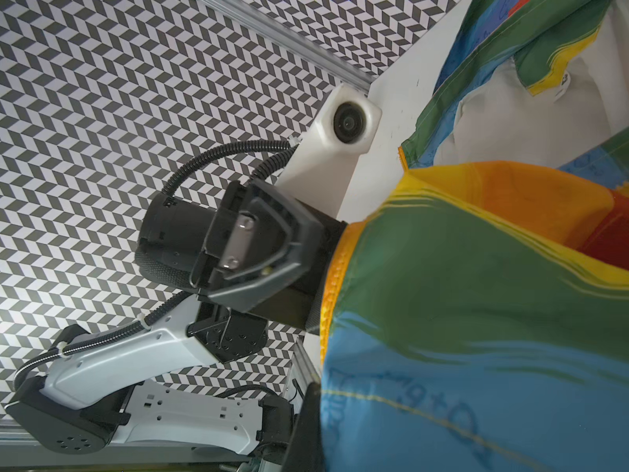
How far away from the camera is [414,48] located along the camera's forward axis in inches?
24.33

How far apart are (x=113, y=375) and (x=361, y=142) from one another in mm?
342

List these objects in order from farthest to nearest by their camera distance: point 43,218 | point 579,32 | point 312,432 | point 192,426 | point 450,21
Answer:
point 43,218, point 450,21, point 192,426, point 579,32, point 312,432

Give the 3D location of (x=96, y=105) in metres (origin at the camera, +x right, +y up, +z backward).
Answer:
(-0.512, 0.286, -0.637)

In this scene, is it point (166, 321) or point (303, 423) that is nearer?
point (303, 423)

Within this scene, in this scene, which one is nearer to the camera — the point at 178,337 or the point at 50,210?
the point at 178,337

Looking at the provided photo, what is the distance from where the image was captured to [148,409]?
1.201 ft

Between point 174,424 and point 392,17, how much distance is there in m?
0.817

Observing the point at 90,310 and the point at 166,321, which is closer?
the point at 166,321

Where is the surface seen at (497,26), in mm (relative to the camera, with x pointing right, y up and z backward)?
(203, 218, -298)

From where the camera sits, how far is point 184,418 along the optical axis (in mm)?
382

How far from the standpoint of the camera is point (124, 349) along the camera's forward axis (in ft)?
0.883

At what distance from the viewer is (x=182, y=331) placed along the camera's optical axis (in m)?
0.254

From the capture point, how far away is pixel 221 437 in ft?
1.328

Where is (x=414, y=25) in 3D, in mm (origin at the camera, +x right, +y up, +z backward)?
(217, 427, -584)

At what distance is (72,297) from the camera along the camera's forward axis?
2.148ft

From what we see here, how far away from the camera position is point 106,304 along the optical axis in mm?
682

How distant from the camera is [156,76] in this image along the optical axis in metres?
0.670

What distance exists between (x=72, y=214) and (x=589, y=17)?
0.919 metres

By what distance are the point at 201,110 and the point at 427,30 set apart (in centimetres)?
56.6

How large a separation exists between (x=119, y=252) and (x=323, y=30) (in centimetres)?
74.6

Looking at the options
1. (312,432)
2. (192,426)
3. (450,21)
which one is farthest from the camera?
(450,21)

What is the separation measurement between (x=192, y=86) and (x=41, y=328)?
0.674 meters
